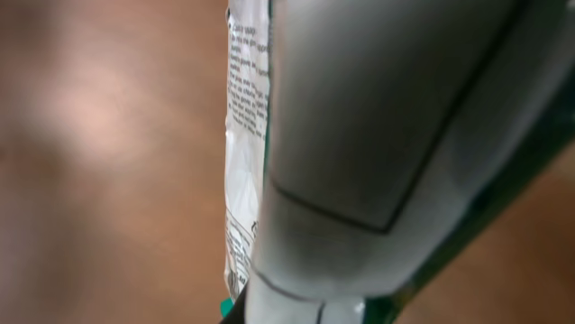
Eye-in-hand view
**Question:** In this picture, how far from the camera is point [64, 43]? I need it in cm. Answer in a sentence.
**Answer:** Relative to the camera, point [64, 43] sits at a depth of 33.6 centimeters.

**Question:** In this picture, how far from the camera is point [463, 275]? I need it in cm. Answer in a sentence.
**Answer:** Relative to the camera, point [463, 275] sits at a depth of 38.1 centimeters.

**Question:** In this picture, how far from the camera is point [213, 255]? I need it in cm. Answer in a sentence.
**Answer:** Relative to the camera, point [213, 255] sits at a depth of 32.0 centimeters.

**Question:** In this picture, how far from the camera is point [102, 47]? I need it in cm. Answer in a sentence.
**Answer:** Relative to the camera, point [102, 47] sits at a depth of 34.4 centimeters.

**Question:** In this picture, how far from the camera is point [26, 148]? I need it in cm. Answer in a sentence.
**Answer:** Relative to the camera, point [26, 148] sits at a depth of 30.3 centimeters.

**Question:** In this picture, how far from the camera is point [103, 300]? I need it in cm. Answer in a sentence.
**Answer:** Relative to the camera, point [103, 300] sits at a depth of 28.8 centimeters.

